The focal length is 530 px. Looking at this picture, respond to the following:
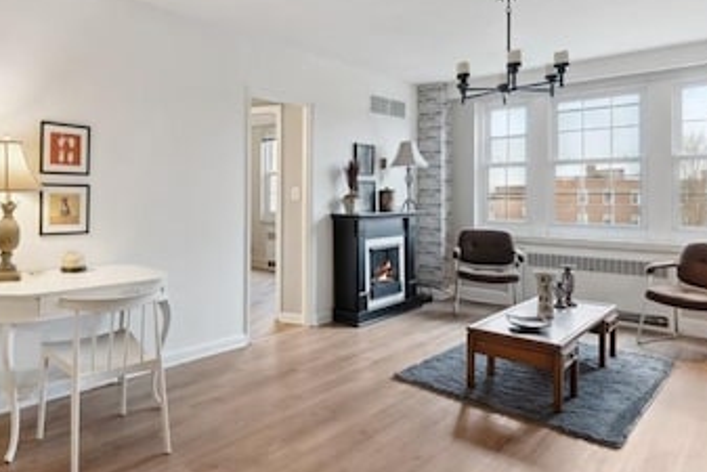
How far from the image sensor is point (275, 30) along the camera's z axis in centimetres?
415

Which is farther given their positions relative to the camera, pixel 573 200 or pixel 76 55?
pixel 573 200

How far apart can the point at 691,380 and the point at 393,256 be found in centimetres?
257

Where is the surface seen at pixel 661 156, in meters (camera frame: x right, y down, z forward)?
(2.81, -0.81, 5.78)

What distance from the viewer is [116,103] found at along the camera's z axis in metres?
3.20

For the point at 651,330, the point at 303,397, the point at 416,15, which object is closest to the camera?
the point at 303,397

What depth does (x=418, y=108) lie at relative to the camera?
22.2ft

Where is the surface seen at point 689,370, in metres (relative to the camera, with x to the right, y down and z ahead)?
(2.30, 0.92, 4.58)

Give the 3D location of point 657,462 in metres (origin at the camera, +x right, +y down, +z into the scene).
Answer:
(1.36, 1.04, 3.02)

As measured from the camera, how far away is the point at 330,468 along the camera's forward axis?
260cm

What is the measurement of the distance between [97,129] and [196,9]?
1.17m

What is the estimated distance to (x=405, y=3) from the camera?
3.74 metres

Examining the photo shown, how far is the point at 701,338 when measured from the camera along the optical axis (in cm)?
557

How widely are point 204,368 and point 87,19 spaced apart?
2532 millimetres

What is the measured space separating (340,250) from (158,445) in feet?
9.77

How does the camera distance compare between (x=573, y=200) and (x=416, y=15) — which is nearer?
(x=416, y=15)

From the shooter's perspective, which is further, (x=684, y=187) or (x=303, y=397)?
(x=684, y=187)

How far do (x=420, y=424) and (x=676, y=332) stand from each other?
3.44 m

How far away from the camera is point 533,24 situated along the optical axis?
4.37 meters

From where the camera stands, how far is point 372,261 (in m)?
5.55

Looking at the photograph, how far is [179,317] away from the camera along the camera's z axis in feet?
12.4

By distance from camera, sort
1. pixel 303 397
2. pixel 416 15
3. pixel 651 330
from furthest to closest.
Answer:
pixel 651 330 → pixel 416 15 → pixel 303 397

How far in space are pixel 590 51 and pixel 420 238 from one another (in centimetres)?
264
